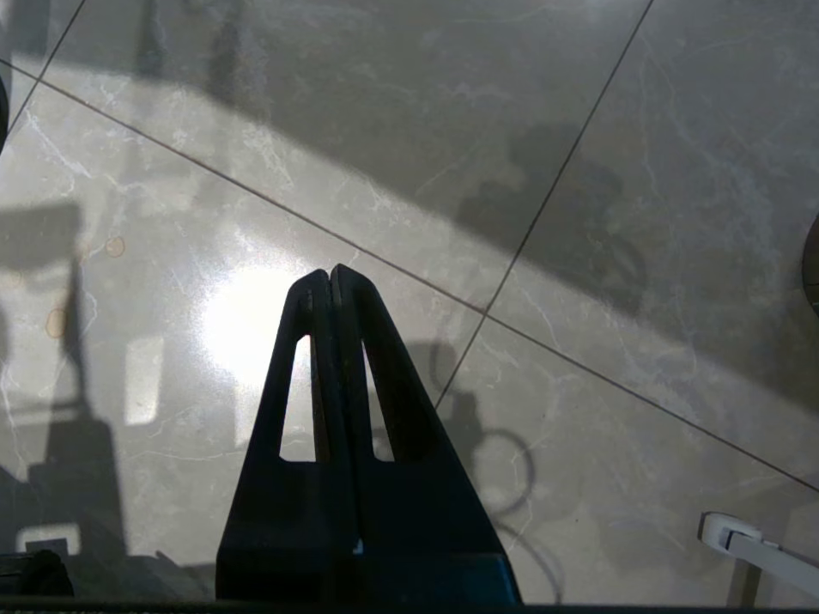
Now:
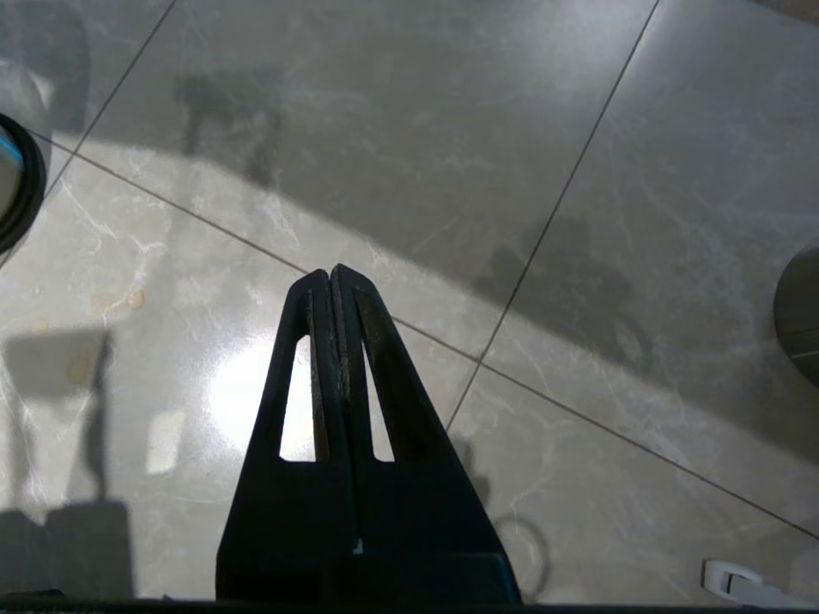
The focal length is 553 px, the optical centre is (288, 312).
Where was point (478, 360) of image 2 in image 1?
[484, 311]
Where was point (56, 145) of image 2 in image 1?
[17, 70]
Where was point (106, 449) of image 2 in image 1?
[89, 407]
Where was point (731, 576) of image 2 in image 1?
[731, 533]
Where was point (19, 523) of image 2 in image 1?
[2, 480]
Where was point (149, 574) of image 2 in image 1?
[141, 529]
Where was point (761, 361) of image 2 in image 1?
[783, 313]
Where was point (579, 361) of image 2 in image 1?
[590, 312]
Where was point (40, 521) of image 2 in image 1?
[24, 478]
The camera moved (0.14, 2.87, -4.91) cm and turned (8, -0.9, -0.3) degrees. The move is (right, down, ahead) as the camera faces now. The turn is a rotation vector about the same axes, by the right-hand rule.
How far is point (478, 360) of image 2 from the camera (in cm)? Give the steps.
Same point in image 1: (484, 311)
Lens distortion: small
Without the rotation = (484, 311) rotated by (-8, 0.9, 0.3) degrees = (496, 390)
Disparity in y = 390 - 360 = 30 px
Pixels from centre = 390 - 312 = 78 px
Depth = (focal length × move down - pixels from centre × move ahead) / disparity = (553 × 2.87 - 78 × (-4.91)) / 30 = (1587.11 - (-382.98)) / 30 = 1970.09 / 30 = 65.7 cm
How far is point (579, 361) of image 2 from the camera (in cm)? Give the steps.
Same point in image 1: (590, 312)
Lens distortion: small
Without the rotation = (590, 312) rotated by (-8, 0.9, 0.3) degrees = (604, 392)
Disparity in y = 392 - 361 = 31 px
Pixels from centre = 392 - 312 = 80 px
Depth = (focal length × move down - pixels from centre × move ahead) / disparity = (553 × 2.87 - 80 × (-4.91)) / 31 = (1587.11 - (-392.8)) / 31 = 1979.91 / 31 = 63.9 cm
